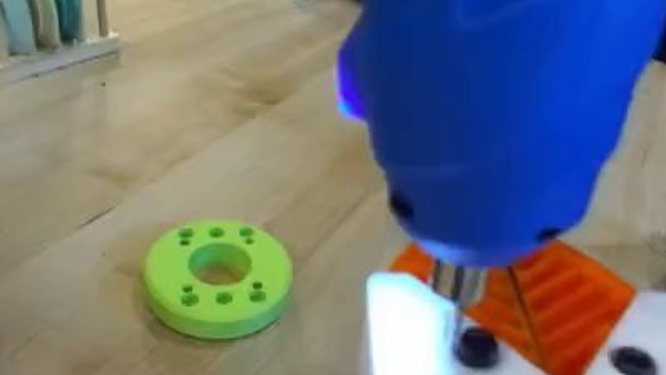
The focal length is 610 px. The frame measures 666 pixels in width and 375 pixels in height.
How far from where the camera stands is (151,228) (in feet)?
1.362

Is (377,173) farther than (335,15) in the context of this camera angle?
No

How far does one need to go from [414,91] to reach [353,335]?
28.0 cm

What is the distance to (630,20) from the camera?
95 millimetres

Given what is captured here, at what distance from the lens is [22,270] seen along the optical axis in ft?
1.202

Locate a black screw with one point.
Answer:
[477,345]

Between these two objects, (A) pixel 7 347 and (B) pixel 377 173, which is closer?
(A) pixel 7 347

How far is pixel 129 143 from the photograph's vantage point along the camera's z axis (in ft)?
1.616

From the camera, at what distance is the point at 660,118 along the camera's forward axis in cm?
71.8

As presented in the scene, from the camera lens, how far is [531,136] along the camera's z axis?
0.103 m

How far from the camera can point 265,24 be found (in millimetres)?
744

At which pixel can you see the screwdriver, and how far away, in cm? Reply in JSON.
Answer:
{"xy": [514, 57], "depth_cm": 9.6}

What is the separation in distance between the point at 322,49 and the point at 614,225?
1.225 ft

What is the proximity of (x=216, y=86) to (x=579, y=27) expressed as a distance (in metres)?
0.530

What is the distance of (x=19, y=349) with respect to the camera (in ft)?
1.059

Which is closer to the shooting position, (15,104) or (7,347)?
(7,347)

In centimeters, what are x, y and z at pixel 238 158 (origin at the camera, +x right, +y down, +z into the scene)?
(-7.8, -2.4, 50.2)

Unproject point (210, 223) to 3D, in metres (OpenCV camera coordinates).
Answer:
(-0.080, 0.023, 0.398)

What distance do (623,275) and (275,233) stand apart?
0.266m

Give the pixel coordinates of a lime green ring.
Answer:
[220,282]

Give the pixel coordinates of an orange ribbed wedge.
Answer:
(574,303)
